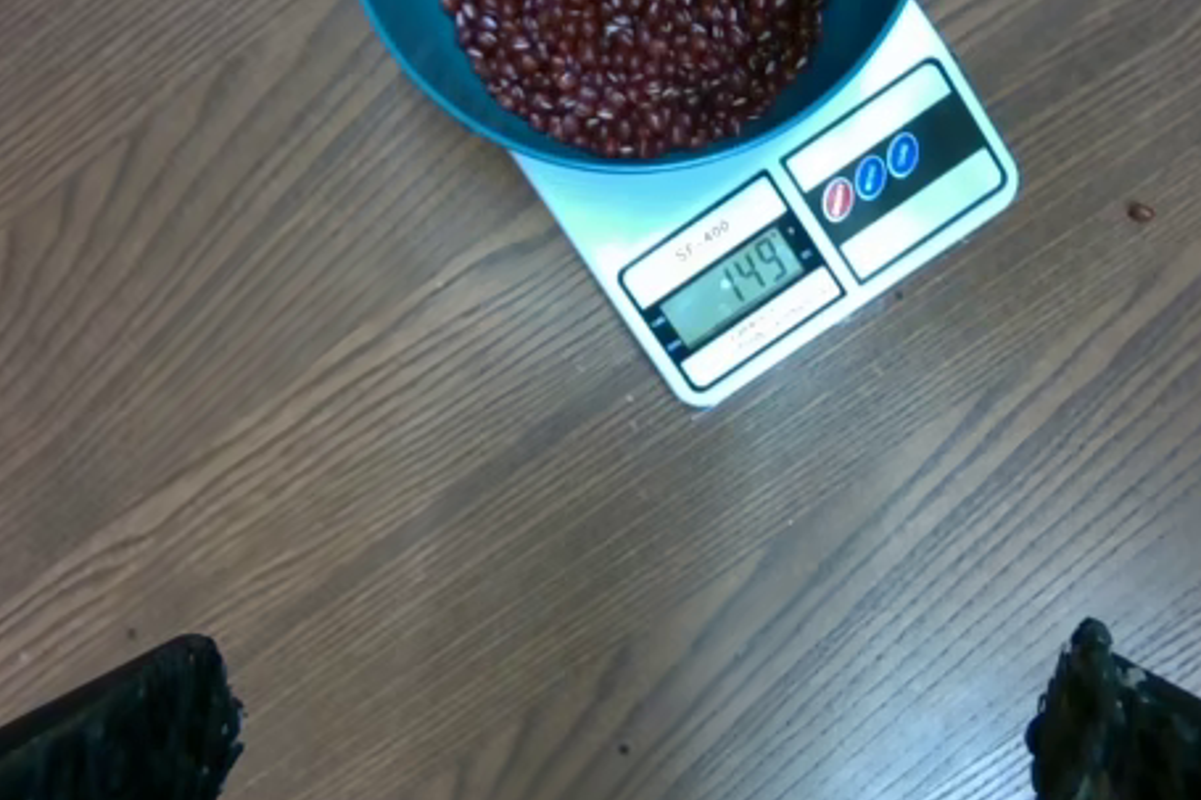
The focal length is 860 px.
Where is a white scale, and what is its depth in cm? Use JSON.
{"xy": [740, 249], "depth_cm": 32.1}
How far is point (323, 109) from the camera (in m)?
0.342
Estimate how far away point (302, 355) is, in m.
0.346
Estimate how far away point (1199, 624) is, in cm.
33.8
